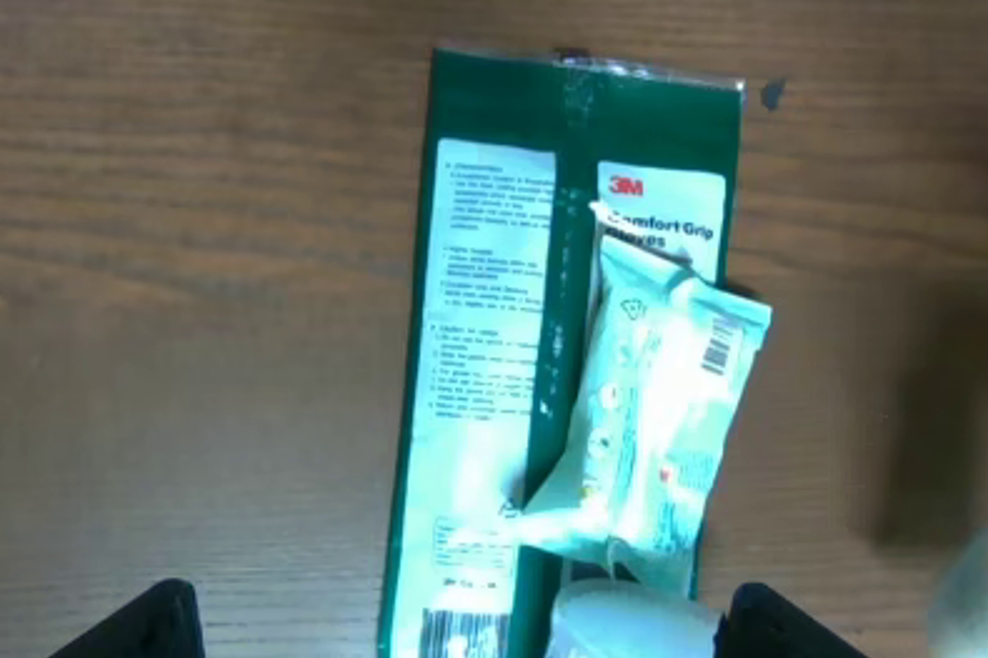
(1) From the wrist camera, does the green package located at (556, 133) show up left or right of the gripper?
Solution: right
(2) What is the projected distance from the fingertips to the packet located at (679, 334) along the approach direction? [centimetres]
Solution: approximately 22.8cm
(3) State whether the packet located at (679, 334) appears left or right of the gripper.
Solution: right
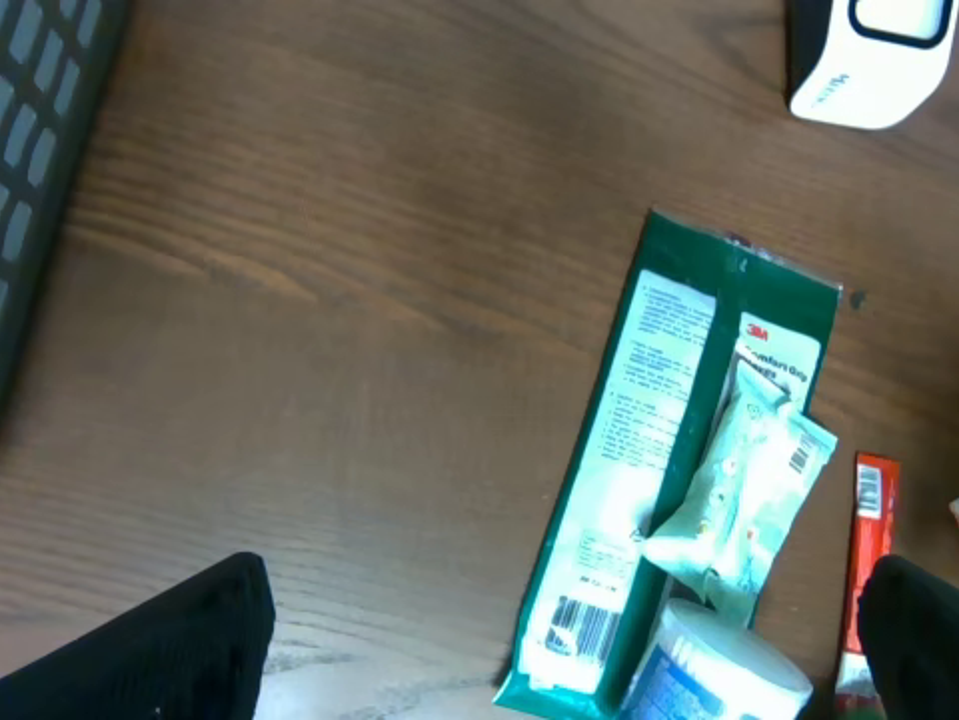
(4) From the wrist camera, does the packet located at (718, 541) show up left or right of the gripper?
Solution: right
(5) What is the projected distance from the fingertips to the packet located at (718, 541) along the approach direction? [centimetres]
Solution: approximately 20.3cm
(6) State whether the barcode located at (584, 623) appears left or right of the gripper.
Solution: right
